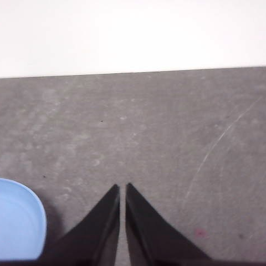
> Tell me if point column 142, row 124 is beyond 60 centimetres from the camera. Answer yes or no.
no
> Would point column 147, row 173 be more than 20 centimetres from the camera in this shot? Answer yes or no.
yes
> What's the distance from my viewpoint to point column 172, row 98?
Estimated at 53.3 centimetres.
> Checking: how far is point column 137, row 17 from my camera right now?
Around 61.4 centimetres.
